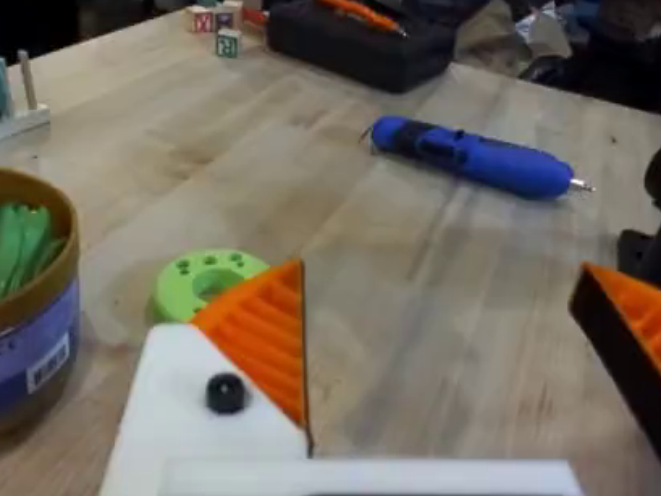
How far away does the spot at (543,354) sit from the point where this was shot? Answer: It's 420 mm away.
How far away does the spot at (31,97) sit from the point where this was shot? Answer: It's 567 mm away.
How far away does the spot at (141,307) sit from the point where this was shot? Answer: It's 395 mm away.
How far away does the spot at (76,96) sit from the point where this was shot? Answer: It's 649 mm away.
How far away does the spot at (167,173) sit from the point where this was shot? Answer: It's 542 mm away.
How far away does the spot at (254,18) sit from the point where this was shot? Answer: It's 935 mm away.
